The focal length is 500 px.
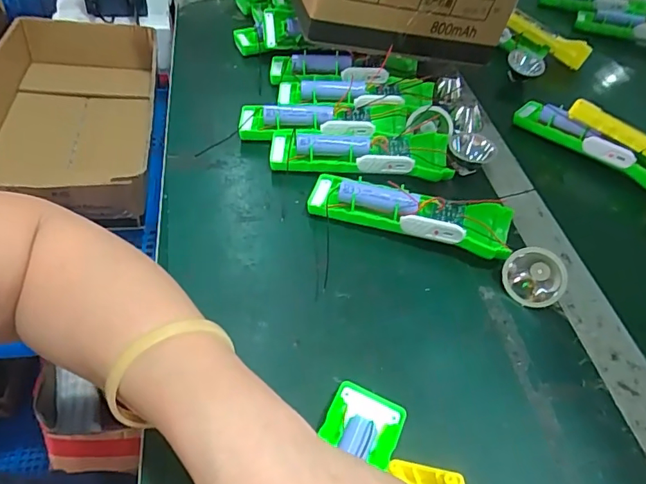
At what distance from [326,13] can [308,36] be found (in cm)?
2.8

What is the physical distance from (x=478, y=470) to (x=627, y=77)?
0.734 meters

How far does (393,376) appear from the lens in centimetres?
33.0

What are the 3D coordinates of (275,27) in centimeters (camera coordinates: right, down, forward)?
(-5.4, -24.5, 56.9)

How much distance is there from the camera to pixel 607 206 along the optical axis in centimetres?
52.6

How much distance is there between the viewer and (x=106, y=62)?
2.909 feet

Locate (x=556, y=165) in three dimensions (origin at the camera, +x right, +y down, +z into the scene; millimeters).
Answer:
(255, -83, 542)

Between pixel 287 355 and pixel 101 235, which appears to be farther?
pixel 287 355

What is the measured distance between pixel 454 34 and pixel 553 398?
36.0cm

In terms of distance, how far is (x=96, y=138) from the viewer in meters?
0.826

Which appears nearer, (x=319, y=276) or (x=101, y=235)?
(x=101, y=235)

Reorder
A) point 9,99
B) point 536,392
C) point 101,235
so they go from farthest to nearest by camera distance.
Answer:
point 9,99
point 536,392
point 101,235

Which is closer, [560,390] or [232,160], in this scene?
[560,390]

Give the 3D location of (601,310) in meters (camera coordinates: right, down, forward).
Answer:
(0.216, 0.053, 0.384)

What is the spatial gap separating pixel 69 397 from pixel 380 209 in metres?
0.729

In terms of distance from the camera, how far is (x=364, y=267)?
39.1 centimetres

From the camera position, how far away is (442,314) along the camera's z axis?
0.365 metres

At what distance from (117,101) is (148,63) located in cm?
11.2

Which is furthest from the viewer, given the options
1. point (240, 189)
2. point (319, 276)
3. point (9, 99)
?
point (9, 99)

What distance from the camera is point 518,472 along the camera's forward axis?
0.958 feet

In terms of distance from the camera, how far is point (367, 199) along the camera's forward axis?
1.334 ft

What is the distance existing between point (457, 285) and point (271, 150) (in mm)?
212

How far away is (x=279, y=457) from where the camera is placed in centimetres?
18.7
